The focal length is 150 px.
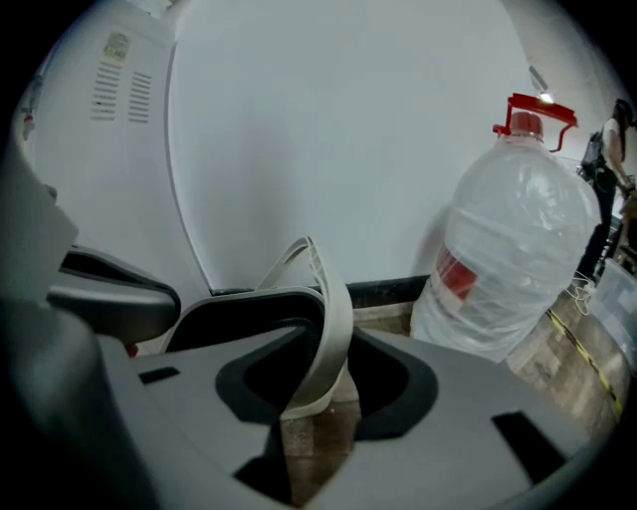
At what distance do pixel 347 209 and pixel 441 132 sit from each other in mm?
293

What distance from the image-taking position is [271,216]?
1.031 ft

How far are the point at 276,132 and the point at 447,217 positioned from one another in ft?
1.482

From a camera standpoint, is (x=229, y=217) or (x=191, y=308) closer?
(x=191, y=308)

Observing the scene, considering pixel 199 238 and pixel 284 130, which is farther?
pixel 199 238

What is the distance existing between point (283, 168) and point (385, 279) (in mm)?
382

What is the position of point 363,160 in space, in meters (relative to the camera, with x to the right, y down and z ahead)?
(0.083, -0.187, 0.269)

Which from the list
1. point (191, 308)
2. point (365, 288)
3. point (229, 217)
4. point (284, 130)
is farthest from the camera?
point (365, 288)

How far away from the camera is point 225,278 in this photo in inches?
15.10

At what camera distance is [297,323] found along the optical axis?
0.278 m

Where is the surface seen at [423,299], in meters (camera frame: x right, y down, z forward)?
(0.237, 0.108, 0.306)

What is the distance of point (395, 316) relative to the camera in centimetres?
40.3

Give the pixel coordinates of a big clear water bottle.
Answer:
(513, 260)

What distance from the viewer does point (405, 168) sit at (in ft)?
0.902

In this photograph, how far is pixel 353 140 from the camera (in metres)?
0.250

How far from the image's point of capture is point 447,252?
9.31 inches

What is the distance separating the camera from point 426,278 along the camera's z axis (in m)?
0.407

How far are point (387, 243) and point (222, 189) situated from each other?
0.405 meters
